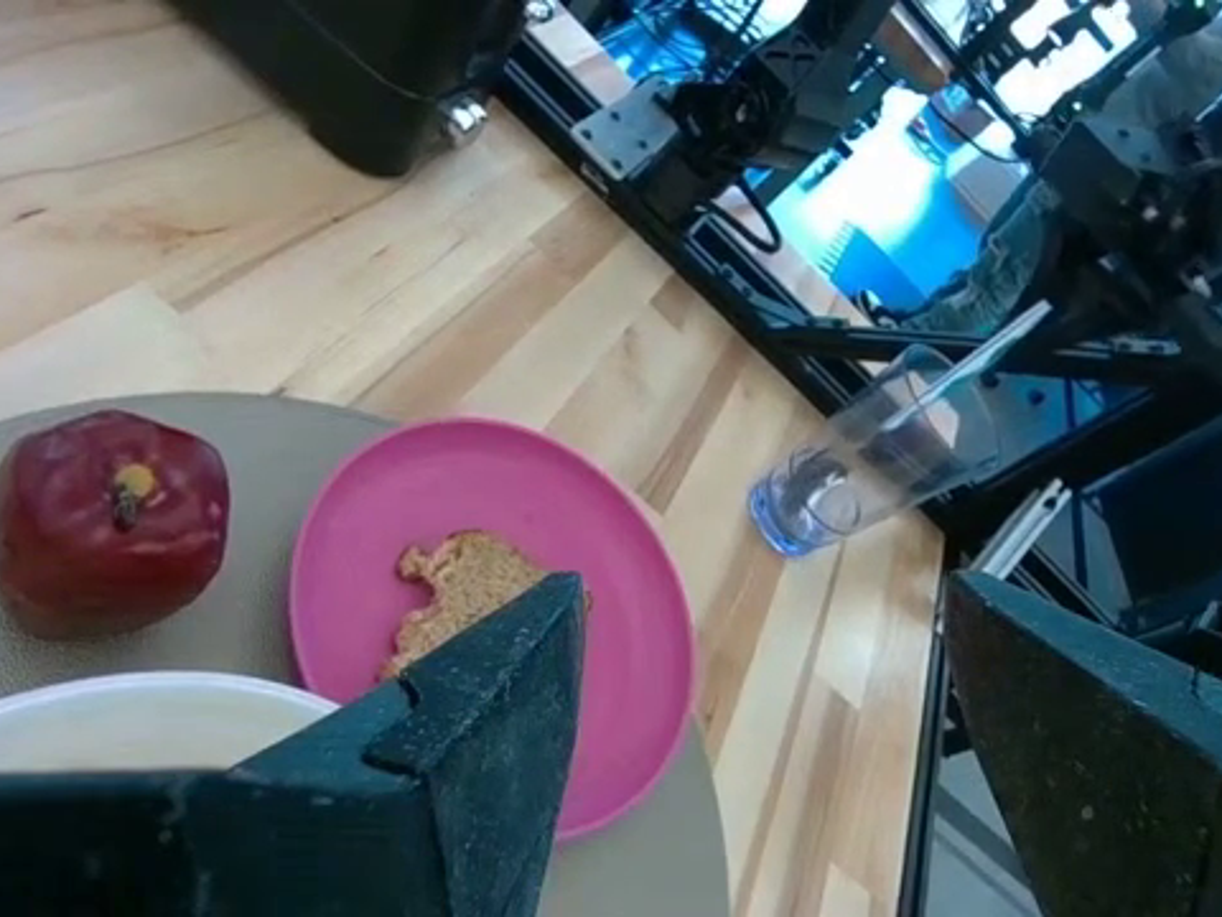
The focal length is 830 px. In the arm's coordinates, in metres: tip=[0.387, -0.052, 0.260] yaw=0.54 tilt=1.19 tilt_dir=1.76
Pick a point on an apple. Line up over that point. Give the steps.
Apple: pixel (108, 518)
Spot straight below the gripper: below the image
Error right in the image: about -0.076 m
Error up in the image: about 0.083 m
Image right, in the arm's axes = (cos(yaw), sin(yaw)) = (cos(0.54), sin(0.54)) = (0.858, 0.514)
Image up, in the arm's axes = (-sin(yaw), cos(yaw)) = (-0.514, 0.858)
Move = error right * image right + error up * image up = -0.076 * (0.858, 0.514) + 0.083 * (-0.514, 0.858) = (-0.108, 0.032) m
New position = tip + move = (0.387, -0.052) + (-0.108, 0.032) = (0.279, -0.020) m
Length of the move = sqrt((-0.108)^2 + 0.032^2) = 0.113 m
Lined up before moving (within 0.02 m)? 0.113 >= 0.02, so no
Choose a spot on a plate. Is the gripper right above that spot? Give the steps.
Plate: pixel (512, 495)
Spot straight below the gripper: below the image
Error right in the image: about 0.074 m
Error up in the image: about 0.207 m
Image right, in the arm's axes = (cos(yaw), sin(yaw)) = (cos(0.54), sin(0.54)) = (0.858, 0.514)
Image up, in the arm's axes = (-sin(yaw), cos(yaw)) = (-0.514, 0.858)
Move = error right * image right + error up * image up = 0.074 * (0.858, 0.514) + 0.207 * (-0.514, 0.858) = (-0.043, 0.216) m
New position = tip + move = (0.387, -0.052) + (-0.043, 0.216) = (0.344, 0.164) m
Length of the move = sqrt((-0.043)^2 + 0.216^2) = 0.220 m
Lined up (within 0.02 m)? 0.220 >= 0.02, so no
